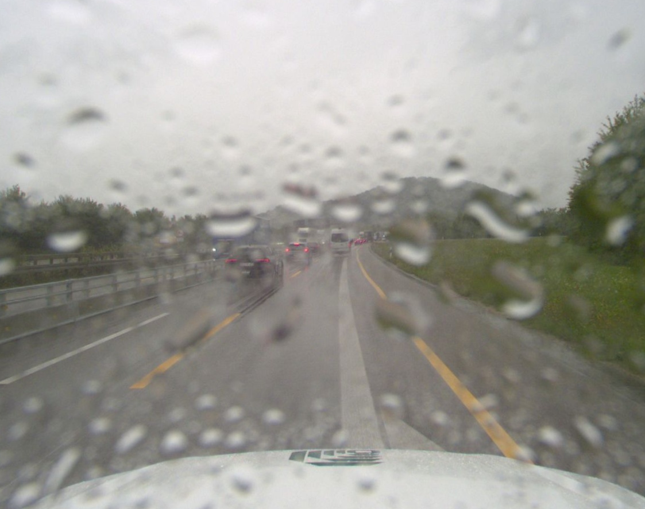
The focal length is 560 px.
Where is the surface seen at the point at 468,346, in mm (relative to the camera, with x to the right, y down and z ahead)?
(2059, 1264, 7822)

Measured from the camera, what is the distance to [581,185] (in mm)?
48569

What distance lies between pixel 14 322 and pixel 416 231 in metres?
40.9

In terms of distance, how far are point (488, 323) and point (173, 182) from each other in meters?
41.4

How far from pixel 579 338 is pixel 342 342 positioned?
3571 millimetres

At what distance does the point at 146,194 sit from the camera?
47.1 m

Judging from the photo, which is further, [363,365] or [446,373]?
[363,365]

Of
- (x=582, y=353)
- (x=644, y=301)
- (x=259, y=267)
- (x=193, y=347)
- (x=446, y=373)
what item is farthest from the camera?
(x=259, y=267)

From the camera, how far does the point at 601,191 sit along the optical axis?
39.0 meters

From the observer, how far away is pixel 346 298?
14.6m

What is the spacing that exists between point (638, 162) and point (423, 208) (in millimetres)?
17796

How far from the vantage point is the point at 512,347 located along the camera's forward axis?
25.8 feet

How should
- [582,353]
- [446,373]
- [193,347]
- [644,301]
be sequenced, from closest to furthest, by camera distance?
[446,373] → [582,353] → [193,347] → [644,301]

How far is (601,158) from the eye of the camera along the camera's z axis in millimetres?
47950

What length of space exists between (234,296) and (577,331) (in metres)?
12.5

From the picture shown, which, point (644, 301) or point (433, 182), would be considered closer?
point (644, 301)

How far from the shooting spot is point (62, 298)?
34.7ft

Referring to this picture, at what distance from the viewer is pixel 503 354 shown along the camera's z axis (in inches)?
285

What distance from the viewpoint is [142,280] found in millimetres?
14895

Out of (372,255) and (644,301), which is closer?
(644,301)

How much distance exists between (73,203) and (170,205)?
36842mm

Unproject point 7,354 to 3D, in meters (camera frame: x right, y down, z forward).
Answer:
(-4.96, 1.56, 8.91)

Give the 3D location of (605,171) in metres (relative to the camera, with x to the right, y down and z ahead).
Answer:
(20.19, -5.88, 39.38)
